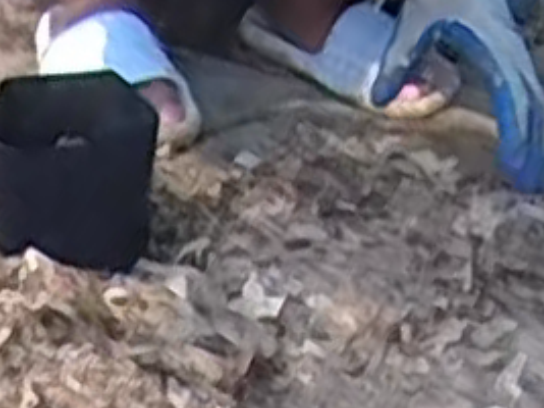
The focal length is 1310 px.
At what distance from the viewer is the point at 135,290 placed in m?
0.837

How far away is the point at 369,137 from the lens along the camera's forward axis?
1.310m

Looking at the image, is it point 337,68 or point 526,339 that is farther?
point 337,68

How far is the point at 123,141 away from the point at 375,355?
0.855 ft

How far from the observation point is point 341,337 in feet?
3.070

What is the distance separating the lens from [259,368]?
888 mm

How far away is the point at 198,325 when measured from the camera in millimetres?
837

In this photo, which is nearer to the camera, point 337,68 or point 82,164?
point 82,164

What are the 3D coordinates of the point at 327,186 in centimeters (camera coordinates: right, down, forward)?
(5.1, -1.6, 120.1)

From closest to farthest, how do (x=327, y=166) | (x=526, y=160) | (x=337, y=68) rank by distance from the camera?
(x=526, y=160) < (x=327, y=166) < (x=337, y=68)

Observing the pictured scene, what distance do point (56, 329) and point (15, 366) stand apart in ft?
0.136

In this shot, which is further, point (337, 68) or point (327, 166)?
point (337, 68)

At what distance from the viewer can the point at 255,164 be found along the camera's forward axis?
48.30 inches

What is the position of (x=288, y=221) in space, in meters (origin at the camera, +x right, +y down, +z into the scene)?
(0.014, 0.015, 1.142)

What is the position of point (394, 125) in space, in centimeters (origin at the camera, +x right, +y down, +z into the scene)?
(12.6, -8.1, 133.6)

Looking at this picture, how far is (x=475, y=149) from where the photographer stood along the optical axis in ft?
4.168

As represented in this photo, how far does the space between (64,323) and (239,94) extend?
24.90 inches

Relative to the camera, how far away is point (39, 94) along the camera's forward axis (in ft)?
3.414

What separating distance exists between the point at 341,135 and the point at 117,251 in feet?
1.151

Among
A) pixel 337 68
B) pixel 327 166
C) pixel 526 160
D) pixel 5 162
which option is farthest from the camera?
pixel 337 68

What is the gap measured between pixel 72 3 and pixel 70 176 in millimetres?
390

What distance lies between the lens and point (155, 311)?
0.826 metres

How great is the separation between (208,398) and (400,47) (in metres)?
0.276
